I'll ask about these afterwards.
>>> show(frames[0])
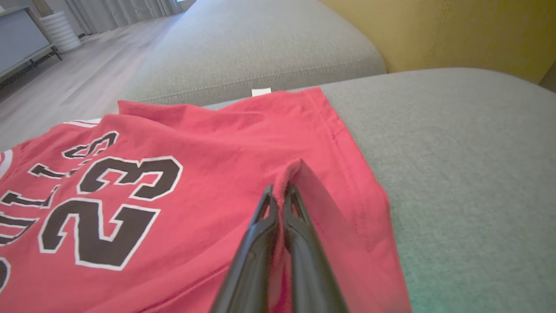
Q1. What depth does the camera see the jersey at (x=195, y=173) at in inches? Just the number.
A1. 6.4

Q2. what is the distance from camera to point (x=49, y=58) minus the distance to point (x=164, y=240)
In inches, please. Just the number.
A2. 81.3

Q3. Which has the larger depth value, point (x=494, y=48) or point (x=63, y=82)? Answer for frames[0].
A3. point (x=63, y=82)

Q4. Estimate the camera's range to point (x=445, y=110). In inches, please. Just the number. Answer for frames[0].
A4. 7.8

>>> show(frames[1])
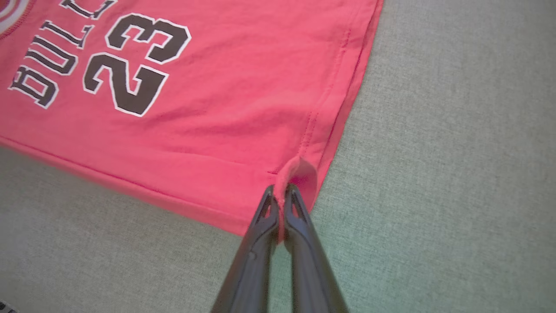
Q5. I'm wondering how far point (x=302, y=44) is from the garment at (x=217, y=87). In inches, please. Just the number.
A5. 3.1

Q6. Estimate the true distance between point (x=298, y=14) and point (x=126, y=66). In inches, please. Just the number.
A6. 6.1

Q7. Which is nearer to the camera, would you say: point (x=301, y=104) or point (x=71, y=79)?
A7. point (x=301, y=104)

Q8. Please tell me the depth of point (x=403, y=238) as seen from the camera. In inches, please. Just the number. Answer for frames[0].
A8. 4.7

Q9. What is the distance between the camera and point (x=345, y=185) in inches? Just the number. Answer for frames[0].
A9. 5.2

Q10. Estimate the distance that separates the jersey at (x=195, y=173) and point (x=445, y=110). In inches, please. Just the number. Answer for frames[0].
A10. 9.1

